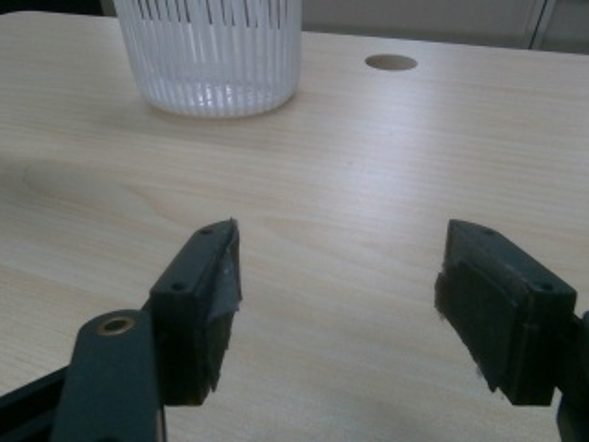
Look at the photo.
1. Work out how far point x=334, y=85 is from the camera's viewpoint. Tell me briefly.
Point x=334, y=85 appears at a camera distance of 39.8 centimeters.
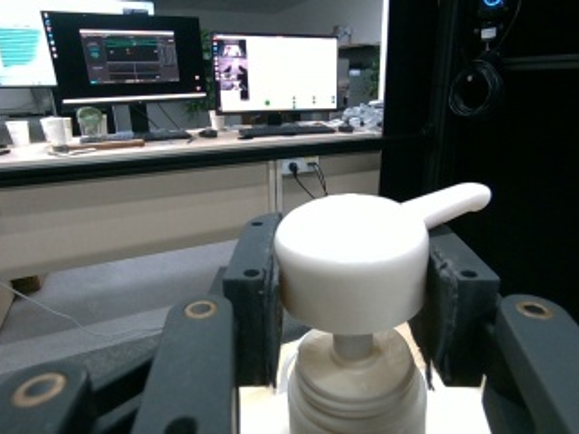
2. Work out how far point x=514, y=237 is from the camera's viewpoint. Tell me briefly.
Point x=514, y=237 appears at a camera distance of 122.0 centimeters.
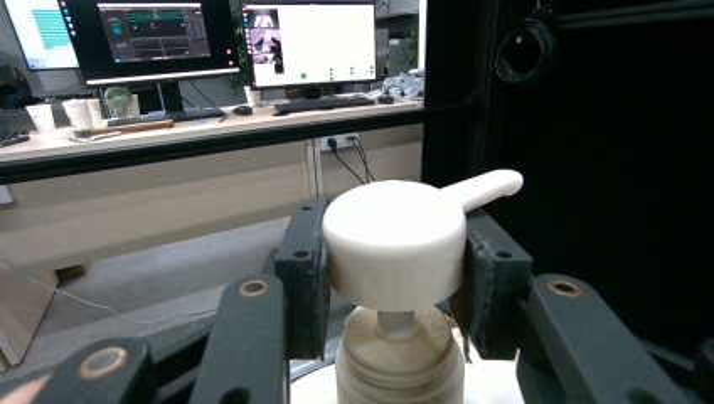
3. Work out how far point x=539, y=110 is from the camera's viewpoint. Tell me briefly.
Point x=539, y=110 appears at a camera distance of 108.6 centimeters.
